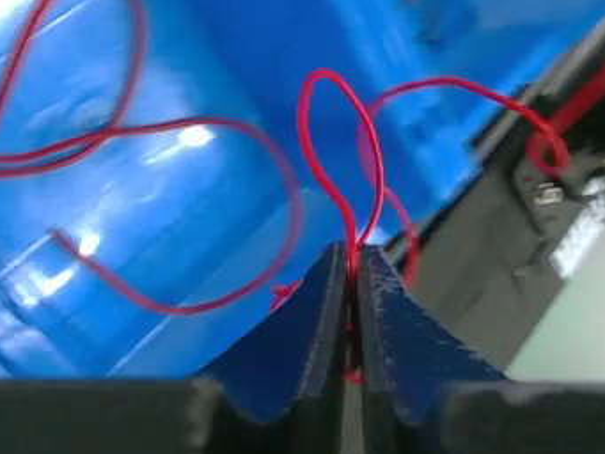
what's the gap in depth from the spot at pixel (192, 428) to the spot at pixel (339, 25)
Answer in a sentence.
The depth of the spot at pixel (339, 25) exceeds that of the spot at pixel (192, 428) by 19.7 cm.
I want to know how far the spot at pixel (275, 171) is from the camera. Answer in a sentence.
The z-distance from the camera to the spot at pixel (275, 171) is 34.5 cm.
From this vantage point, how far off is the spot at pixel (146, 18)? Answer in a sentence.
In camera coordinates, the spot at pixel (146, 18) has a depth of 29.5 cm.
